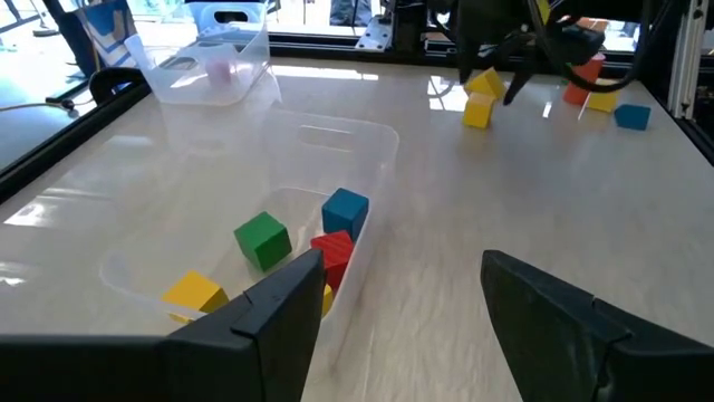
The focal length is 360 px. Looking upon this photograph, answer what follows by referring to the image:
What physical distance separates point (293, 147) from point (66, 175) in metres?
0.257

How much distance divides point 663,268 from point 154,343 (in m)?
0.371

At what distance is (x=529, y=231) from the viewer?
12.68 inches

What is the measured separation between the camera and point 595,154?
405 millimetres

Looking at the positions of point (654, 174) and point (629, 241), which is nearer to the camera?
point (629, 241)

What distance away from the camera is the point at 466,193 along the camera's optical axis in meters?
0.359

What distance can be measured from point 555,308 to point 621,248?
30.3cm

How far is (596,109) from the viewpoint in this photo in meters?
0.477

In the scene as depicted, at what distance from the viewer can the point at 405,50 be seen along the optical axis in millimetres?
579

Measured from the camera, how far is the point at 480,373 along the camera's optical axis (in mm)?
233

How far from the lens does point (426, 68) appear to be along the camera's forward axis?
575 mm

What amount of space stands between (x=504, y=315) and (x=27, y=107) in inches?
129.84

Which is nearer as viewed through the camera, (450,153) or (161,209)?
(161,209)

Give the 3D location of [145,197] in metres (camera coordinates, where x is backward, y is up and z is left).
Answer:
(-0.360, 0.008, 0.216)

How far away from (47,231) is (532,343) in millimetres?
408

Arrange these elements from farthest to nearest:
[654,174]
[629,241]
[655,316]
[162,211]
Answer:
1. [654,174]
2. [162,211]
3. [629,241]
4. [655,316]

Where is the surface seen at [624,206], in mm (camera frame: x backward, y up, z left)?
(-345, -1, -254)

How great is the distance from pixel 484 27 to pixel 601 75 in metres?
0.331

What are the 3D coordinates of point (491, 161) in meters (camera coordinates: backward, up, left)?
(-0.397, 0.048, -0.144)

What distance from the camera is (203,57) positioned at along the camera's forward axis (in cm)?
46.0

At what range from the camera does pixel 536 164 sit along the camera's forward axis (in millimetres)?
393

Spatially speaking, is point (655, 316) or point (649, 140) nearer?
point (655, 316)

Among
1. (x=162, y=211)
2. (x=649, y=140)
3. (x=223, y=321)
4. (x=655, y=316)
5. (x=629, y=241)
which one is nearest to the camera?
(x=223, y=321)
